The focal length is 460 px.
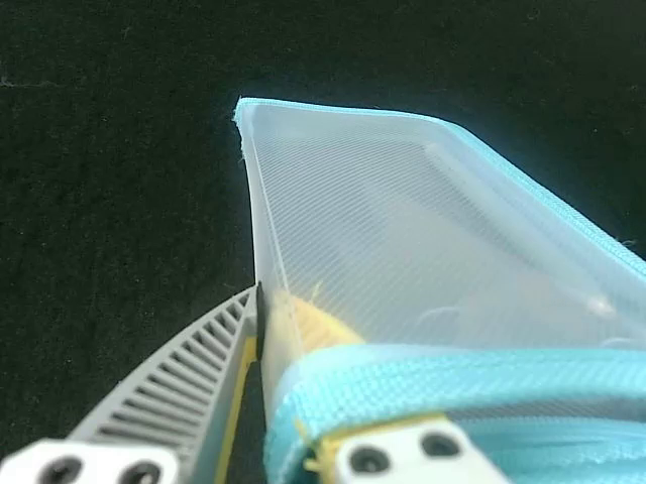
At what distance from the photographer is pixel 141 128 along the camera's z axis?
11.08 inches

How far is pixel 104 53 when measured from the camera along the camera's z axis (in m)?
0.307

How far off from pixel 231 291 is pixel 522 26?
298mm

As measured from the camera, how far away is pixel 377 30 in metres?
0.336

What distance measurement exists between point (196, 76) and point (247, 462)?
0.234 m

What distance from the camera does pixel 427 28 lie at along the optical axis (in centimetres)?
34.1

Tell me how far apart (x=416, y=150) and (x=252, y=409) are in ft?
0.563

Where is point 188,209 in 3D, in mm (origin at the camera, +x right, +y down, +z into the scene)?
(-69, -15, 258)

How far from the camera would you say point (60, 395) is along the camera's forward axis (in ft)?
0.686

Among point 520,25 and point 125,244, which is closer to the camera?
point 125,244

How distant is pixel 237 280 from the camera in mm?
240

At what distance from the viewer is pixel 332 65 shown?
31.8 cm

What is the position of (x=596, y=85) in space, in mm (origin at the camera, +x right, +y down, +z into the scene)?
(202, -107, 327)

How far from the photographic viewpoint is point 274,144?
26.5 centimetres

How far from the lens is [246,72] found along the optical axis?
12.16 inches

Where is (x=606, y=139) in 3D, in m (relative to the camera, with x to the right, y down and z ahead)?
(0.195, -0.064, 0.305)

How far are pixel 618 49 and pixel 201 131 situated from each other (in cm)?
31.7

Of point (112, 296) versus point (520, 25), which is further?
point (520, 25)

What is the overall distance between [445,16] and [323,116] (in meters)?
0.149

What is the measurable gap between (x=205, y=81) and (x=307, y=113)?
7.6 cm

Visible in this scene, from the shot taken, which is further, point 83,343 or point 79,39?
point 79,39
